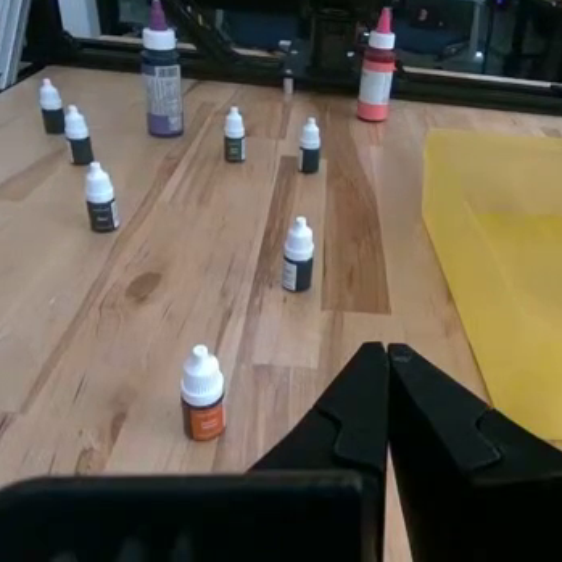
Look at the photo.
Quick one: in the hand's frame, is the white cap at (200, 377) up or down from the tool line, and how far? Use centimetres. Go 7cm down.
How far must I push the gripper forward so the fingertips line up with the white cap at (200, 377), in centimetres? About 10cm, forward only.
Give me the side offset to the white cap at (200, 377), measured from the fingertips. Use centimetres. From here, 7cm to the left.
